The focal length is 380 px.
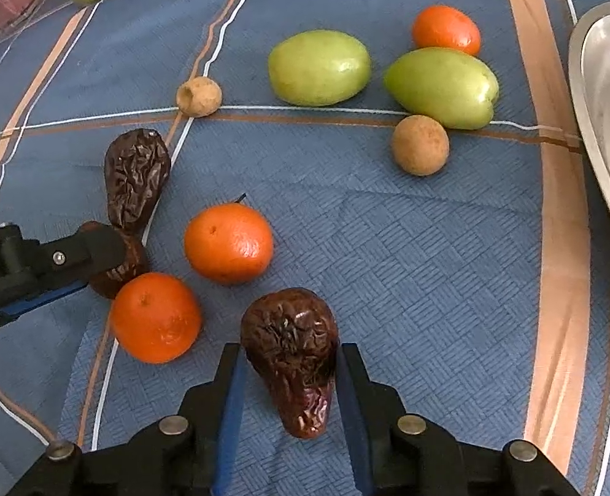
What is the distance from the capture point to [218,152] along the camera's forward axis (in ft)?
0.62

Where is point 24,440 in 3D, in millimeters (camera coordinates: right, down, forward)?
(-173, 119, 162)

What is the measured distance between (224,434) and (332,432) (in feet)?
0.23

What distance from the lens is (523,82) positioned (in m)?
0.16

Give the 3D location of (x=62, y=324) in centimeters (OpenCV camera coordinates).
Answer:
(-13.8, 4.4, 18.1)

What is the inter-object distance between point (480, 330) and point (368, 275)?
0.05m

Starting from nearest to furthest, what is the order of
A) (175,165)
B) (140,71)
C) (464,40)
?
(464,40) < (175,165) < (140,71)

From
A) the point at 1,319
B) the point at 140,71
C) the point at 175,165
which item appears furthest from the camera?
the point at 140,71

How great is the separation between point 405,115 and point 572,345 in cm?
12.8

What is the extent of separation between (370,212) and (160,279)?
0.305 ft

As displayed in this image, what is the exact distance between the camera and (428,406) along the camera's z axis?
0.13 meters

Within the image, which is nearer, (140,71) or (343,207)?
(343,207)

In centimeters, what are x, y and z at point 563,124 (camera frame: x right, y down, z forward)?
(12.9, -6.2, 14.9)

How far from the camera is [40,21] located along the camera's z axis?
36.3cm

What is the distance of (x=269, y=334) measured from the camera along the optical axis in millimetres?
124

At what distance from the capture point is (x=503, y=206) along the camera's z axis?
0.478 feet

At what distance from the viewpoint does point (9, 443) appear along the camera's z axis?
164mm

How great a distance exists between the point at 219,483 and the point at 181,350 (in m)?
0.09

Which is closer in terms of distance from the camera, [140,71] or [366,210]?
[366,210]

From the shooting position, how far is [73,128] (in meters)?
0.23

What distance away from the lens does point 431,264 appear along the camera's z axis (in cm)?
14.6

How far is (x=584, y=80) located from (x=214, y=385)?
188 millimetres
